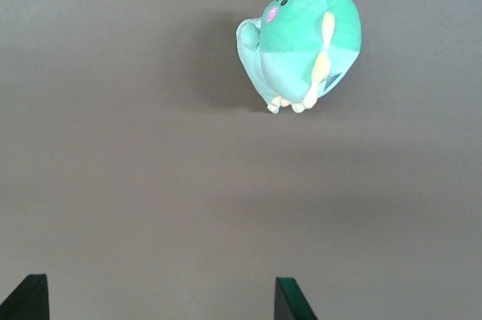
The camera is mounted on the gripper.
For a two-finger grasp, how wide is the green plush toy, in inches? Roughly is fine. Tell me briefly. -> That'd be about 4 inches.
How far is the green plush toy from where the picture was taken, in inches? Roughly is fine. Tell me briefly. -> Estimated at 15 inches.
